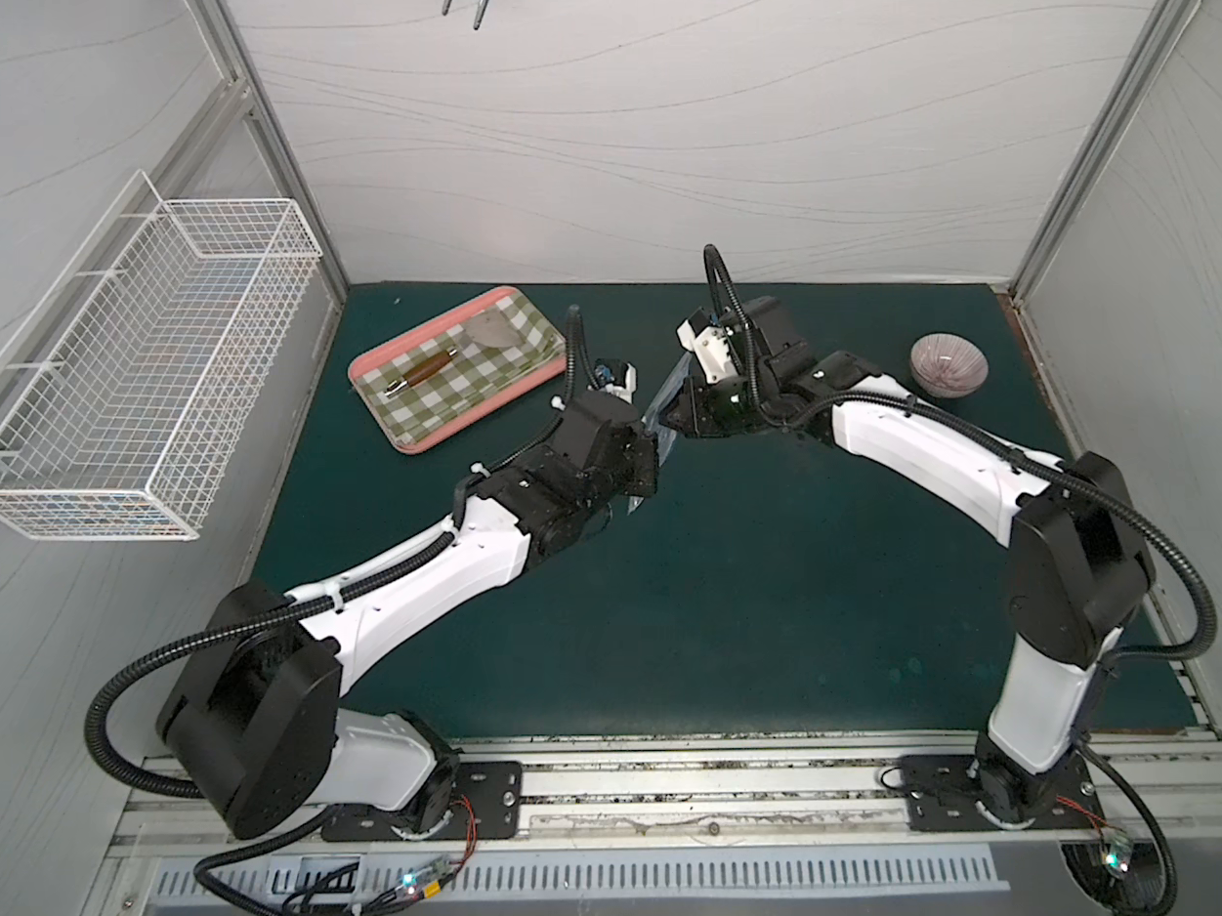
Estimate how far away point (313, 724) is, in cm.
41.5
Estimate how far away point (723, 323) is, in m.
0.704
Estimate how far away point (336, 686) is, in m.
0.417
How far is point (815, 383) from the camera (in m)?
0.645
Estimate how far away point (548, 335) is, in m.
1.135
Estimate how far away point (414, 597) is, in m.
0.492
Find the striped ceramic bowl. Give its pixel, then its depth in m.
(947, 365), 1.116 m
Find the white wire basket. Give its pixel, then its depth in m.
(182, 311), 0.770 m
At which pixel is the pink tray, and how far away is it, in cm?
(422, 386), 109.3 cm
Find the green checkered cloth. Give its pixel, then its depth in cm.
(475, 358), 113.2 cm
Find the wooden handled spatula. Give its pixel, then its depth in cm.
(489, 326), 115.7 cm
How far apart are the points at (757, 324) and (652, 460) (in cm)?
18.5
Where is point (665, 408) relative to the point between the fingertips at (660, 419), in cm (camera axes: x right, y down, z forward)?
0.6, -1.5, -2.2
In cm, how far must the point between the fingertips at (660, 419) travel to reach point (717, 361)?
10.7
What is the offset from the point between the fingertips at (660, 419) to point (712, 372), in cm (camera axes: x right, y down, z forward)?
5.7, -5.8, -7.4
